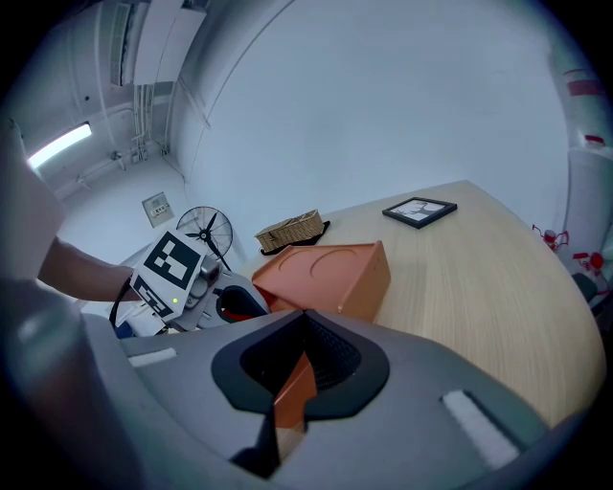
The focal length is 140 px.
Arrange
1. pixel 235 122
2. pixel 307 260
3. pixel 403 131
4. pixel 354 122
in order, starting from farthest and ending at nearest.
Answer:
pixel 235 122 → pixel 354 122 → pixel 403 131 → pixel 307 260

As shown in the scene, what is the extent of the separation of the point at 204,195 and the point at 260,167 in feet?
5.06

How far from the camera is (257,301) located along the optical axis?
209 mm

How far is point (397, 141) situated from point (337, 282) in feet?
2.30

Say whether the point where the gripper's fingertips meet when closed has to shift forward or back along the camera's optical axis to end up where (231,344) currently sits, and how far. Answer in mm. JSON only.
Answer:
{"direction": "back", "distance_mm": 54}

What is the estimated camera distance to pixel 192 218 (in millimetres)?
1669

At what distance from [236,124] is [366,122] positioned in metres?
1.04

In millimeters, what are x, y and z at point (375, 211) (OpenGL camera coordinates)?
(283, 120, -557)

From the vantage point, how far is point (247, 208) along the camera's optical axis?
1.42 metres

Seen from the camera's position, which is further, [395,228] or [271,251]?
[271,251]

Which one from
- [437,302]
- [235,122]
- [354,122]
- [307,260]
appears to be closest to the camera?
[437,302]

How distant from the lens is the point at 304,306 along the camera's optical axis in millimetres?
179

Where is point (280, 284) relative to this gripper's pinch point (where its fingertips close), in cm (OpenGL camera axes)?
(-4.2, -2.7, -14.7)

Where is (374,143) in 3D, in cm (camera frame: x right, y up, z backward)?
(31.5, 46.3, -57.1)

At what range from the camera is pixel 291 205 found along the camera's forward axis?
3.485ft

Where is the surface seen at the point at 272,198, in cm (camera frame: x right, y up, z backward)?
(-28.5, 34.8, -114.2)

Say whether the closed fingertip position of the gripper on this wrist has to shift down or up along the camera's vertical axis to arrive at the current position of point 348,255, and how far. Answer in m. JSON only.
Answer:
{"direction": "up", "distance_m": 0.029}

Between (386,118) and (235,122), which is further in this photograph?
(235,122)

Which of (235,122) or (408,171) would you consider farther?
(235,122)

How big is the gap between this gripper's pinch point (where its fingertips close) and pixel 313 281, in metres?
0.11

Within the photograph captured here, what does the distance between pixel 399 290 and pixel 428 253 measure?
0.362ft

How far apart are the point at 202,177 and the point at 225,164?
0.79 m

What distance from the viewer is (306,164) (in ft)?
2.70

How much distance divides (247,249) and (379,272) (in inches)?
77.10

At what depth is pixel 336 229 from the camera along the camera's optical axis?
58.5cm

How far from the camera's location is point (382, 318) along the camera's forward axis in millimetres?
179

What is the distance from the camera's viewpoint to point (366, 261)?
18.1cm
